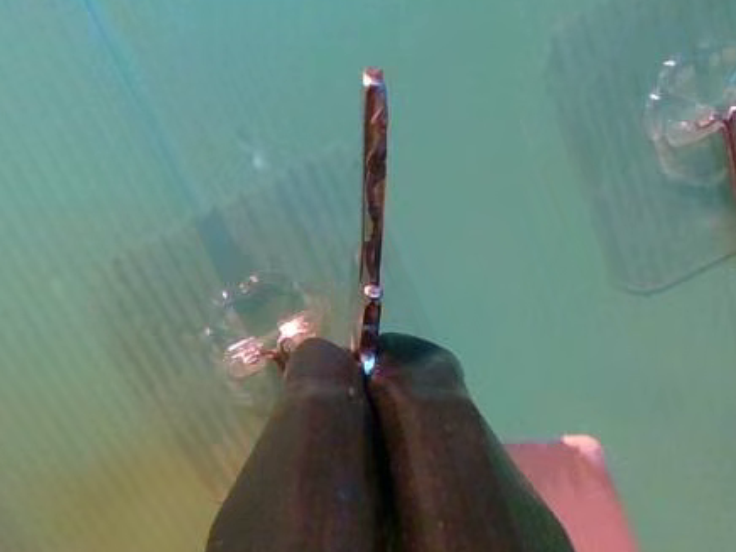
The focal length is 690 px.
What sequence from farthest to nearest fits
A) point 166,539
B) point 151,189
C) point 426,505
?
point 166,539 → point 151,189 → point 426,505

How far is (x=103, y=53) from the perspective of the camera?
11.0 centimetres

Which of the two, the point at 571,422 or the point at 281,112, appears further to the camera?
the point at 571,422

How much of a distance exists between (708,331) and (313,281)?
82mm

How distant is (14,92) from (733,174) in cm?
13.0

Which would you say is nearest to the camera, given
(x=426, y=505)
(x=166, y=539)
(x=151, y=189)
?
(x=426, y=505)

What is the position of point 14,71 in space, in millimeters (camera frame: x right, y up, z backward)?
(-57, 33, -108)

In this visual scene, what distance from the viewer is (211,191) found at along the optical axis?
4.70 inches

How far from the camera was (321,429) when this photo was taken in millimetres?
70

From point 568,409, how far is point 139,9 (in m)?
0.11

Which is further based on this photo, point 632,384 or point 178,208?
point 632,384

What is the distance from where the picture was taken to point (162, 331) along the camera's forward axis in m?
0.12

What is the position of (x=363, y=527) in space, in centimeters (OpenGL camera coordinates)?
(0.0, -2.3, -6.1)

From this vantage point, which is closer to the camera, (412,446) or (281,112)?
(412,446)

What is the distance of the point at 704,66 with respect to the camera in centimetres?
13.0

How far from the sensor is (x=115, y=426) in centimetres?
12.8

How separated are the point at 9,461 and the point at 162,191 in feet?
0.20

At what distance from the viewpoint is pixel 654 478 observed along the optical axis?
153 millimetres

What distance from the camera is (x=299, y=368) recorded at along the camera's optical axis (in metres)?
0.09

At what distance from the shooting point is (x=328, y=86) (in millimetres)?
118

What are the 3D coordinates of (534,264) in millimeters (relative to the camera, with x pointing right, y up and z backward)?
(31, 2, -134)

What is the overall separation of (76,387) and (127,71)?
5.8 centimetres

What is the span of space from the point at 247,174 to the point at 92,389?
0.164 feet
